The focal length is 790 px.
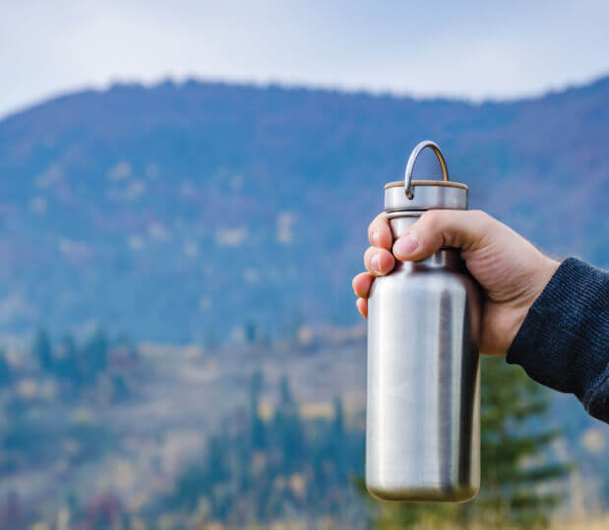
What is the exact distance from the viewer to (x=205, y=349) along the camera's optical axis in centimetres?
4347

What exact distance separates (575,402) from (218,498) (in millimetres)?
13304

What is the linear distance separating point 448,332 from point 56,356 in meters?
39.7

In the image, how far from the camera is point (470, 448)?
1612 millimetres

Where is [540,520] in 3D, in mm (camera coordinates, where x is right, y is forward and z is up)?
(2154, 7168, -2334)

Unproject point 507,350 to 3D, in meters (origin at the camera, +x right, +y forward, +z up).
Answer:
(0.50, 1.95, -0.21)

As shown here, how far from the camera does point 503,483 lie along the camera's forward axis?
8.54 m

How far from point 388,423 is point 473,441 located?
20 centimetres

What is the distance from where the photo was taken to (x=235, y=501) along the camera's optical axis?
85.6 ft

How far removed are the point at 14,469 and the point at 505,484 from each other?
111 ft

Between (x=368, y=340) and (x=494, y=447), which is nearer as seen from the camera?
(x=368, y=340)

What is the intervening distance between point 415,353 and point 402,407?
0.36ft

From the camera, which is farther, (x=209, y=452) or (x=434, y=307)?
(x=209, y=452)

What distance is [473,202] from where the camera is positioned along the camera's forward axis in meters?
2.26

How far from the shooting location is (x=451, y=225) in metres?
1.64

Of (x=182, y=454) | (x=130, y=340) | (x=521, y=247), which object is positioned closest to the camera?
(x=521, y=247)

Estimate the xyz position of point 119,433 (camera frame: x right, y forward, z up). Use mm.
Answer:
(-9065, 38500, -8245)

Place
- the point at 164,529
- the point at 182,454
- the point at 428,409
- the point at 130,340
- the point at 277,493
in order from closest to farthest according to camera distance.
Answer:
1. the point at 428,409
2. the point at 164,529
3. the point at 277,493
4. the point at 182,454
5. the point at 130,340

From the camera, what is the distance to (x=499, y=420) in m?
8.53

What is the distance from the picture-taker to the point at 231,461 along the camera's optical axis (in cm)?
3194

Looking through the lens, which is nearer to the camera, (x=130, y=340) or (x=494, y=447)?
(x=494, y=447)

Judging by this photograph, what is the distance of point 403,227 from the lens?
1.67m

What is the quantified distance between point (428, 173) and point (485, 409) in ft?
23.0
